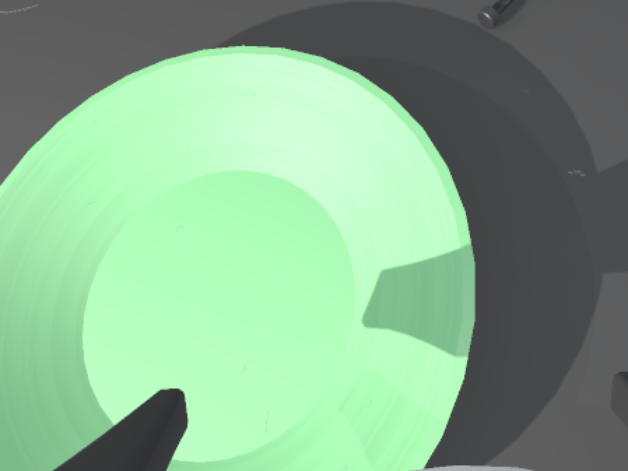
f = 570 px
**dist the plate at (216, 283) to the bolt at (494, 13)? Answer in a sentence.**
A string stretched from the plate at (216, 283) to the bolt at (494, 13) would measure 12.8 cm.

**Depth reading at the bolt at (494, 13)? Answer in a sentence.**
Seen from the camera, the bolt at (494, 13) lies at a depth of 18.6 cm.

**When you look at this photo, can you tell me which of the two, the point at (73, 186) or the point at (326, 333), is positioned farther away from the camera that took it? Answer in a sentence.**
Of the point at (73, 186) and the point at (326, 333), the one with the larger depth is the point at (73, 186).

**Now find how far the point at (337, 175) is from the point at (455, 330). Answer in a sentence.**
The estimated distance from the point at (337, 175) to the point at (455, 330) is 6.6 cm.

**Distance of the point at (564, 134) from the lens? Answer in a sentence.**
The distance between the lens and the point at (564, 134) is 17.1 cm.

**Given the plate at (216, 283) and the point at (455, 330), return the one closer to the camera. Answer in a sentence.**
Of the two, the plate at (216, 283) and the point at (455, 330), the one nearest the camera is the point at (455, 330).

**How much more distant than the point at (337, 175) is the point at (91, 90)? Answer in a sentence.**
With the point at (337, 175) set to zero depth, the point at (91, 90) sits at 5.9 cm.

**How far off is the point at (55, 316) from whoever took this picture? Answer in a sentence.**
In camera coordinates, the point at (55, 316) has a depth of 19.7 cm.

